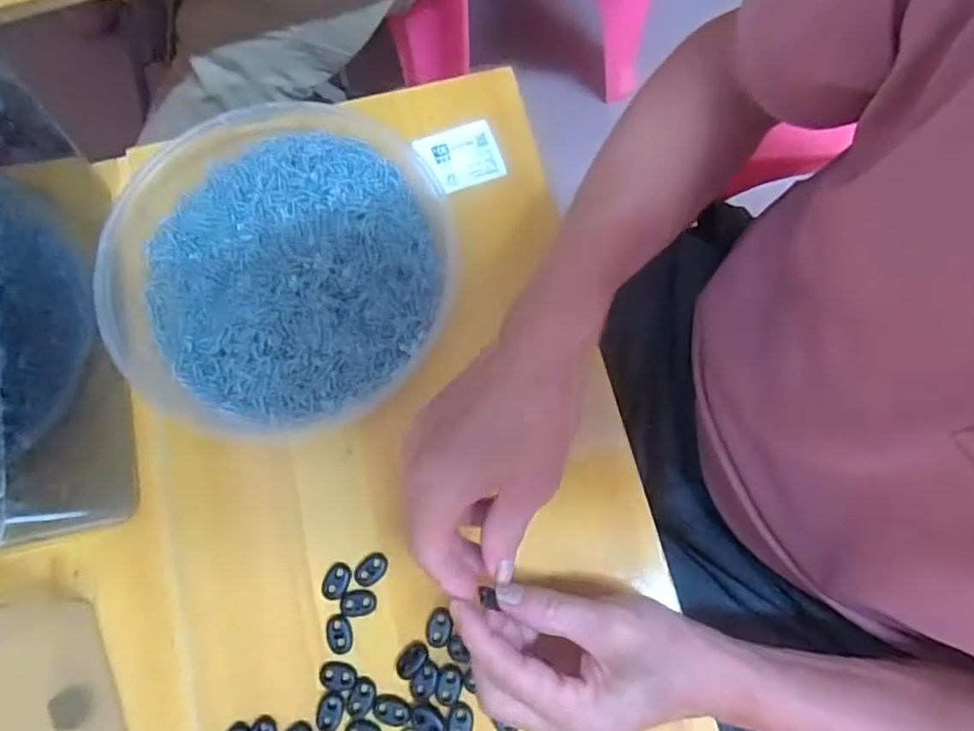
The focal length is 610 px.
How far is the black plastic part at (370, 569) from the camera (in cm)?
37.9
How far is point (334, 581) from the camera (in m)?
0.375
